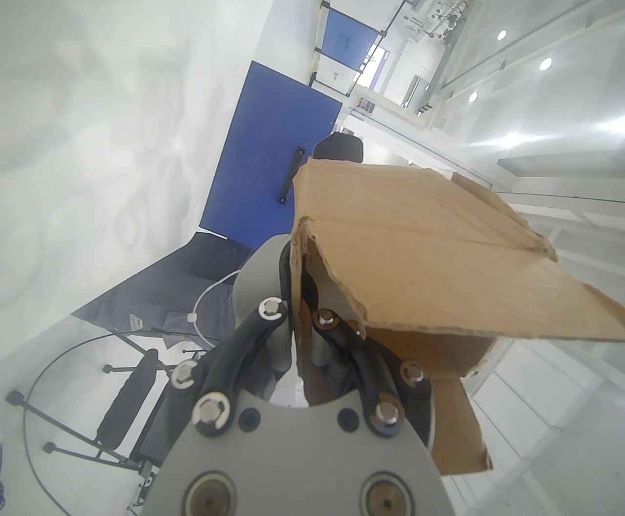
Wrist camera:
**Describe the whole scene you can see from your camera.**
Two-fingered gripper jaws reach into a bright, mostly white room, with an open brown item right at the fingertips. Behind it are a large blue panel, some dark fabric and a black-framed piece of equipment with a cable. The view is tilted, with ceiling lights visible at the upper right.

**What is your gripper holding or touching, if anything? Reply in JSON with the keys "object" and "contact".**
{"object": "cardboard box", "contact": true}

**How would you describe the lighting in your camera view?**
Bright, with a slightly hazy look

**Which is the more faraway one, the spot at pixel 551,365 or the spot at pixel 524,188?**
spot at pixel 524,188

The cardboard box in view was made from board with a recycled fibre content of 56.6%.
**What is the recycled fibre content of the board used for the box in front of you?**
The board has a recycled fibre content of 56.6%.

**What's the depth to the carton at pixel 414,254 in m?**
0.09

